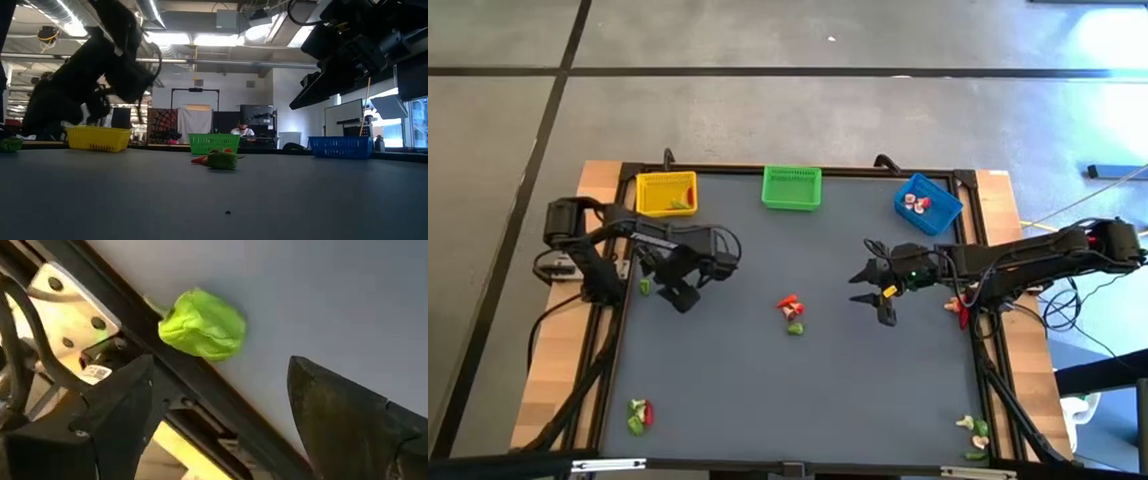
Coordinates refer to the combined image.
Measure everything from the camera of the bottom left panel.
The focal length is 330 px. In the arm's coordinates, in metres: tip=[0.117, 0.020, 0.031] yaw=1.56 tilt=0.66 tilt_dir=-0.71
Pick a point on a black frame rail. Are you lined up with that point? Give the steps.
Black frame rail: pixel (86, 281)
Going straight down, the gripper lands at: (258, 281)
Gap right in the picture ≈ -0.083 m
Gap up in the picture ≈ -0.021 m
Picture right, in the arm's axes = (cos(yaw), sin(yaw)) = (cos(1.56), sin(1.56)) = (0.011, 1.000)
Picture up, in the arm's axes = (-sin(yaw), cos(yaw)) = (-1.000, 0.011)
Move = gap right × picture right + gap up × picture up = -0.083 × (0.011, 1.000) + (-0.021) × (-1.000, 0.011) = (0.020, -0.083) m
Target = tip + move = (0.117, 0.020) + (0.020, -0.083) = (0.137, -0.063) m
Length of the move = √(0.020² + (-0.083)²) = 0.085 m
Lined up (within 0.02 m)? 0.085 ≥ 0.02, so no
